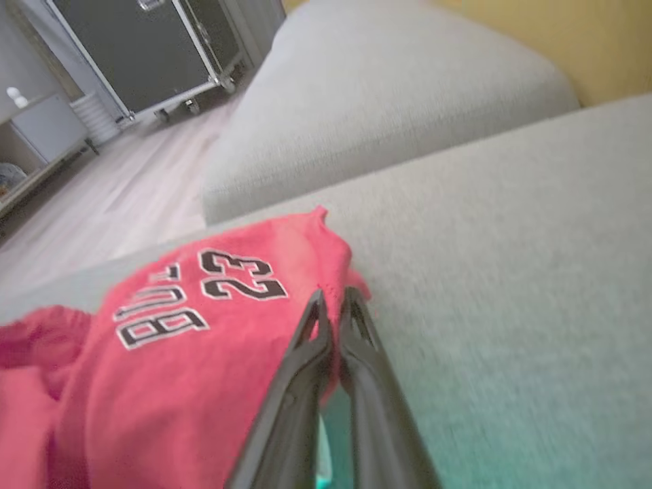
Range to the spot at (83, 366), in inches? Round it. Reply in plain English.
5 in, roughly.
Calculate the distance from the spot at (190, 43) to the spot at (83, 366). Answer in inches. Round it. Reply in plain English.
I'd say 99 in.
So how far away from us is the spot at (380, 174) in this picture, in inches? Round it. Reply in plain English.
12 in from the camera.
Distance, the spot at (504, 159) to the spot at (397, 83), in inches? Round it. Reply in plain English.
Around 12 in, point to point.
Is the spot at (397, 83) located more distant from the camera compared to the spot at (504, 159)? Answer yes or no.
yes
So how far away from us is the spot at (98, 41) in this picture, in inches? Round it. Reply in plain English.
The depth is 83 in.
